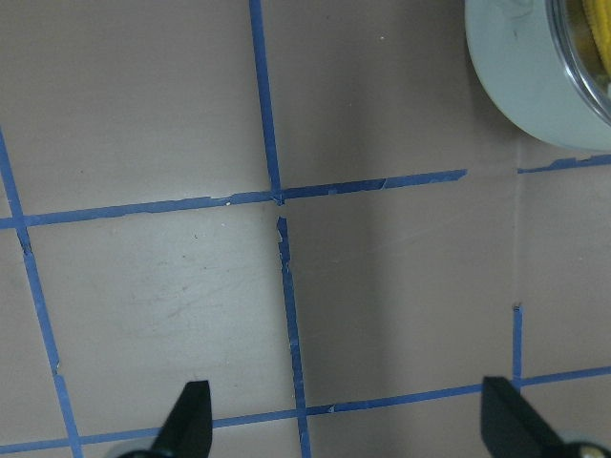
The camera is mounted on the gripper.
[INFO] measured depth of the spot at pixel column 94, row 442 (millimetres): 467
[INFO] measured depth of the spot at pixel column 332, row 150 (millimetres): 414
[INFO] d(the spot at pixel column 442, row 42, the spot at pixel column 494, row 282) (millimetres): 243
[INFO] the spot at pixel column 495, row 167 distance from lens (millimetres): 431
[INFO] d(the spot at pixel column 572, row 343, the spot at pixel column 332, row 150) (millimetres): 340
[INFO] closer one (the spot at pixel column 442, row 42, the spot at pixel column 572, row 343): spot at pixel column 442, row 42
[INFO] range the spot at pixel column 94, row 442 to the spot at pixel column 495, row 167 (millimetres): 498
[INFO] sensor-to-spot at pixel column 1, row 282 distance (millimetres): 419
